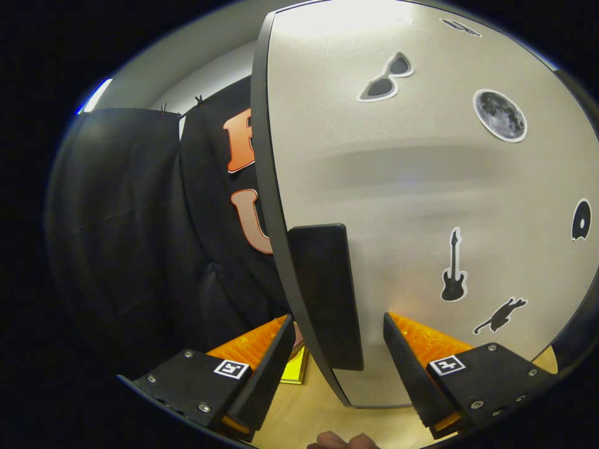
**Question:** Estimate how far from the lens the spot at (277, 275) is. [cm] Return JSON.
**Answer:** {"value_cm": 76.8}

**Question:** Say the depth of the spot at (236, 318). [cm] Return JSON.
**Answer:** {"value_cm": 85.1}

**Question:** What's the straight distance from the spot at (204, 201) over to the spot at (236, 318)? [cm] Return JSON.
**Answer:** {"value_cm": 62.9}

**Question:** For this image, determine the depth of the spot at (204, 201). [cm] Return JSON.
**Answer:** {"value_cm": 84.0}

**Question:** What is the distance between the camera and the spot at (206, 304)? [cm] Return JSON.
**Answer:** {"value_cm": 80.1}

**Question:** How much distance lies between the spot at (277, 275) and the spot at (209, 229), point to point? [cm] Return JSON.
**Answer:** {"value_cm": 38.5}

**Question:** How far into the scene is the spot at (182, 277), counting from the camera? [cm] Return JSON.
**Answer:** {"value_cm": 77.8}

